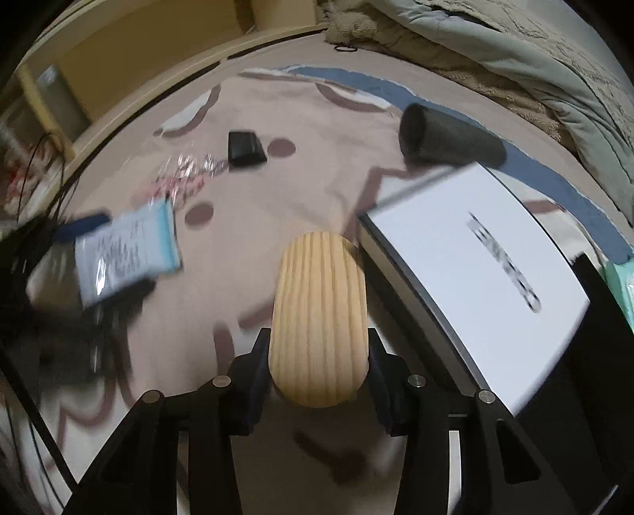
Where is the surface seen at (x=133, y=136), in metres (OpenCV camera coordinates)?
(-0.268, -0.195, 0.234)

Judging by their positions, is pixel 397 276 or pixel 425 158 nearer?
pixel 397 276

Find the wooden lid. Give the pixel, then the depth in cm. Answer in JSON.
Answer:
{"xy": [319, 313], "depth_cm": 10.3}

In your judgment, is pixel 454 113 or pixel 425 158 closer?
pixel 425 158

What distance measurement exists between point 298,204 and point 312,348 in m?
0.10

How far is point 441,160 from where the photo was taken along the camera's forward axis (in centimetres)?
16.0

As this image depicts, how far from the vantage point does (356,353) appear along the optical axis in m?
0.09

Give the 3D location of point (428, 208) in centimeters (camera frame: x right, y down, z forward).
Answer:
(5.1, -3.0, 10.5)

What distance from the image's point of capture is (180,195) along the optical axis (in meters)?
0.17

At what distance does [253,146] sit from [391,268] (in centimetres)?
14.0

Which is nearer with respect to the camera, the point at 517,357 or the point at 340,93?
the point at 517,357

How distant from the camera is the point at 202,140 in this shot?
18.4cm

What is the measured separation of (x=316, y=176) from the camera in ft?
0.57

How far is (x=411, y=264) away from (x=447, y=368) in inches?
1.90

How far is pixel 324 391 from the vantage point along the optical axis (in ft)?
0.28

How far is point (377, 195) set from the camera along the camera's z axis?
16.4 cm

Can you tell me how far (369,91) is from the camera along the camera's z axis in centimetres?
21.0

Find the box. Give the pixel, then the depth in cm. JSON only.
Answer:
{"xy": [476, 277], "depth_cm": 8.7}

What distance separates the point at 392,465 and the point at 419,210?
127mm
